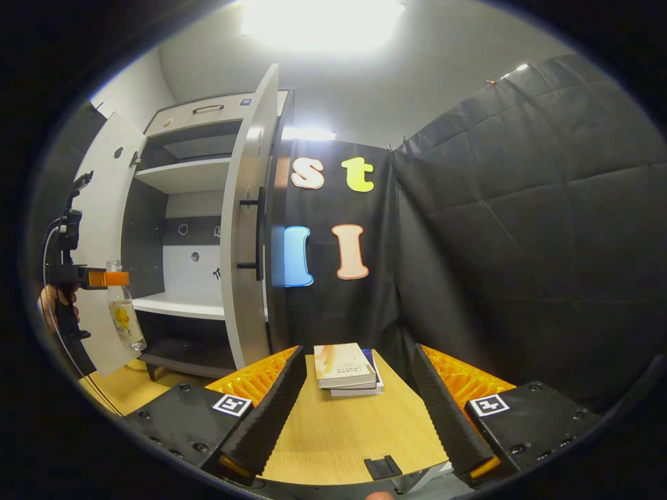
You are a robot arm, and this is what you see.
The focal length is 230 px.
Comparing how far the surface at <395, 313> and the surface at <225, 128> are from the camera, the nearer is the surface at <225, 128>.
Of the surface at <433, 121> and the surface at <460, 141>, the more remote from the camera is the surface at <433, 121>.
As the crow flies, the surface at <460, 141> to the surface at <433, 121> is 30 centimeters.
The surface at <466, 308> and the surface at <338, 169> differ in depth, and the closer of them is the surface at <466, 308>.
